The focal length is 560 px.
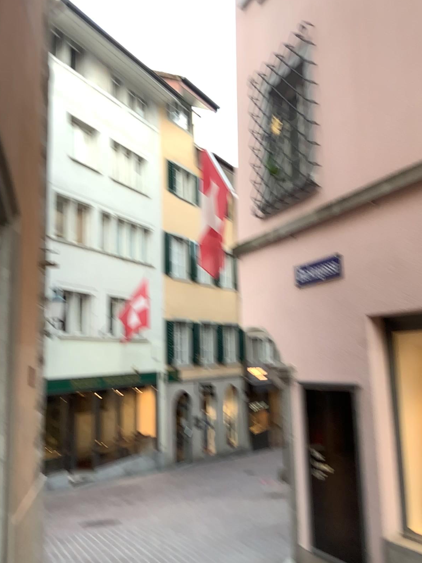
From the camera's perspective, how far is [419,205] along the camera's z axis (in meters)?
4.17

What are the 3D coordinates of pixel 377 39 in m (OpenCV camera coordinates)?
(1.38, -2.02, 4.66)

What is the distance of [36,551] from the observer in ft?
13.1

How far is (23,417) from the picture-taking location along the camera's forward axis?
3545mm

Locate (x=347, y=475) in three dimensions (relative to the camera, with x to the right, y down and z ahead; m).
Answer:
(1.21, 1.71, 4.96)

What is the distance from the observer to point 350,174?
16.1 feet

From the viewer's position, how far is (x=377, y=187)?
14.8ft

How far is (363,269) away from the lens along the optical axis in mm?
4730

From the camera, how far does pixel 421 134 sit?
4.12 metres

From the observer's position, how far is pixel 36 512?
408 cm

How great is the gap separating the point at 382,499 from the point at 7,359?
10.2ft

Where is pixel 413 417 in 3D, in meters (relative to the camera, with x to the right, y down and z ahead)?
(1.72, 1.15, 4.73)

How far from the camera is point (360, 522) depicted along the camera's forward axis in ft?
15.6
